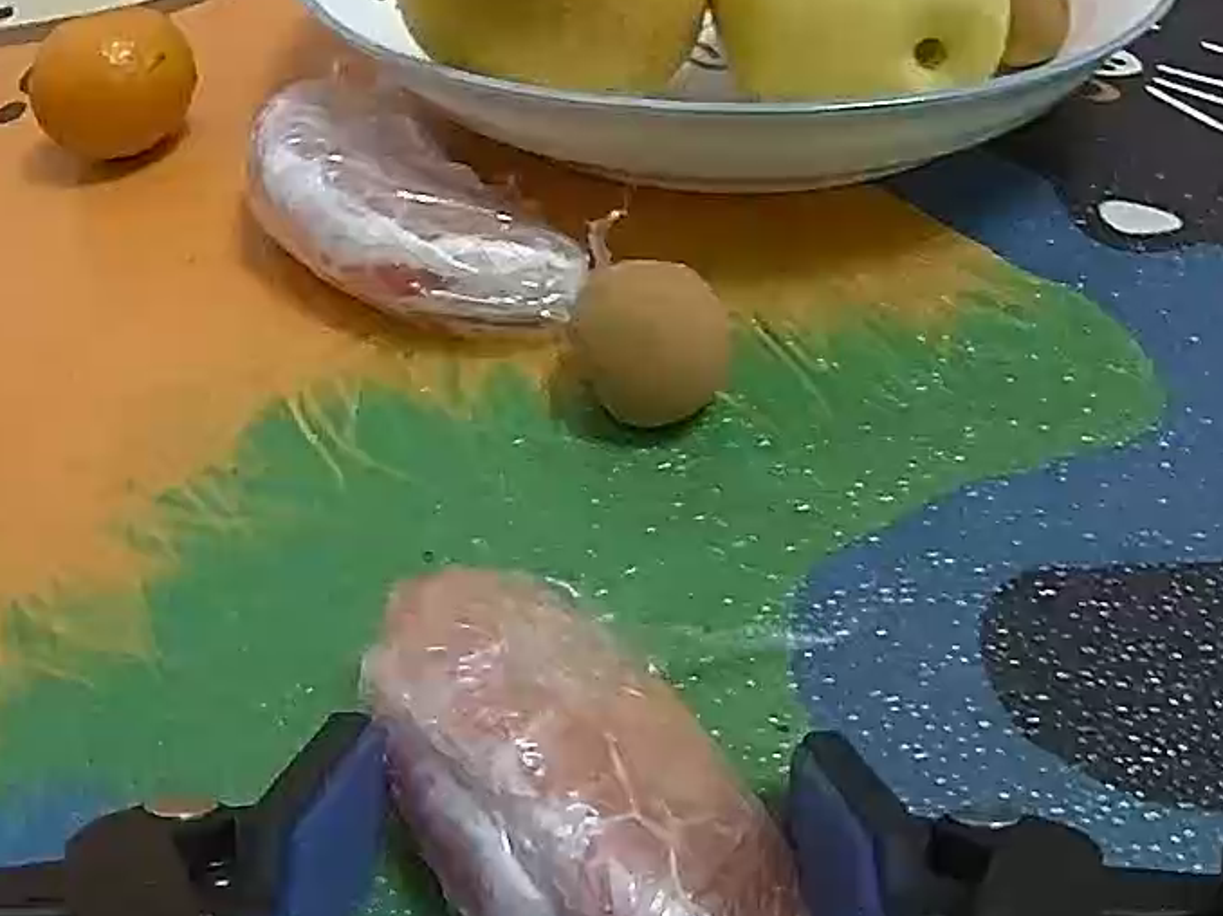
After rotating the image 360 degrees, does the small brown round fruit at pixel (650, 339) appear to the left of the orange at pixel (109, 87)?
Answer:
No
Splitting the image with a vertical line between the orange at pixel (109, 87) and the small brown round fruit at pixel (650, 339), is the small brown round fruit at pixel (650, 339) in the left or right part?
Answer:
Right
